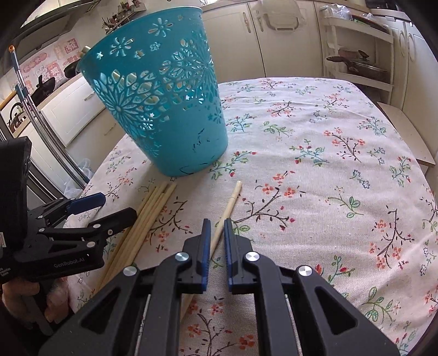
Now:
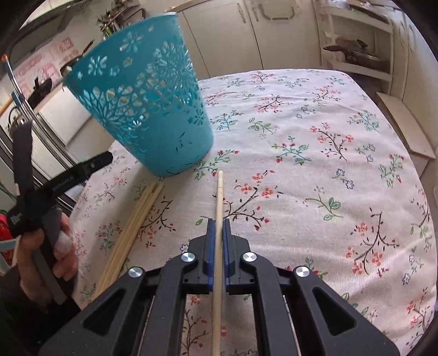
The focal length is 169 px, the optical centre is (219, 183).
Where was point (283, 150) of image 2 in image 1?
[301, 152]
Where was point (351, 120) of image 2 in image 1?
[360, 126]
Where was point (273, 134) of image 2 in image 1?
[289, 137]
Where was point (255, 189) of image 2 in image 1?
[277, 189]
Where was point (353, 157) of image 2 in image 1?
[366, 159]
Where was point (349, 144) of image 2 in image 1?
[362, 147]
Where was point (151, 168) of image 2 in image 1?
[163, 167]
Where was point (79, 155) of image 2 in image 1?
[78, 158]
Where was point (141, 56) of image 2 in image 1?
[168, 43]
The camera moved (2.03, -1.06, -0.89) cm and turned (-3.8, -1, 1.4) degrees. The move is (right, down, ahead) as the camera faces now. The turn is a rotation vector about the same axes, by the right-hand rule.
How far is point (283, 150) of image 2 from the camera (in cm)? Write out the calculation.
Same point in image 1: (301, 152)
Lens distortion: too large to triangulate
Depth by eye ≈ 16.2 cm
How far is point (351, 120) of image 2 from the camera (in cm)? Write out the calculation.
Same point in image 1: (360, 126)
Lens distortion: too large to triangulate
Depth by eye ≈ 15.4 cm
